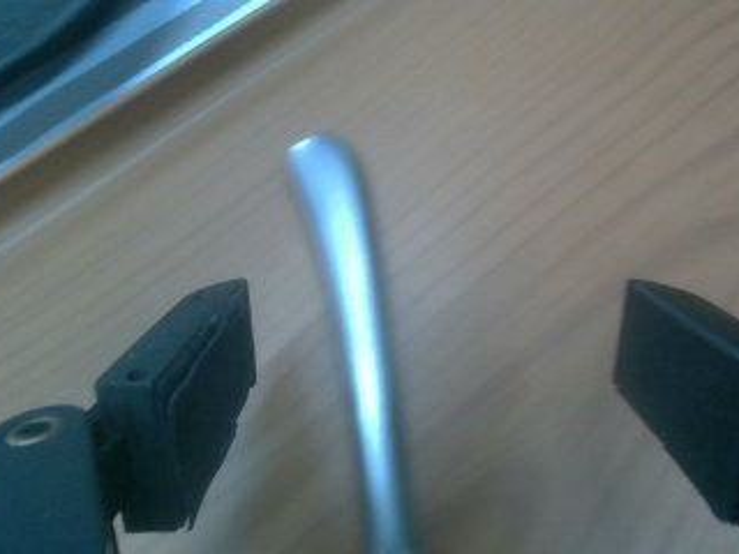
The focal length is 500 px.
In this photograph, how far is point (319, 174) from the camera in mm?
140

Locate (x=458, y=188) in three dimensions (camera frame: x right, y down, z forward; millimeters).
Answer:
(25, -25, 140)

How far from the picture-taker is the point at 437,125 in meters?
0.147

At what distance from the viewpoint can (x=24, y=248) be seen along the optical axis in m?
0.132

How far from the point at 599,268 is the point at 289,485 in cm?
9.6

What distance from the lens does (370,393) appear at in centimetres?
12.1

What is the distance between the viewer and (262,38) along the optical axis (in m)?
0.151

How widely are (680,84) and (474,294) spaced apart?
0.099m

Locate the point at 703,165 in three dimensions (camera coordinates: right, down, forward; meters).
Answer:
(0.099, -0.033, 0.144)

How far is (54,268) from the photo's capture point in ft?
0.427

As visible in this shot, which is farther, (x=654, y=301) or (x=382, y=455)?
(x=382, y=455)

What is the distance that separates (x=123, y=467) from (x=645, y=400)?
0.081 m

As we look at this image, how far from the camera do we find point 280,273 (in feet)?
0.430

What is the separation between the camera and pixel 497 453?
0.383ft

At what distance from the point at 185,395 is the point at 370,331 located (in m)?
0.065

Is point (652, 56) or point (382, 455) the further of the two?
point (652, 56)

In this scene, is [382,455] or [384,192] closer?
[382,455]
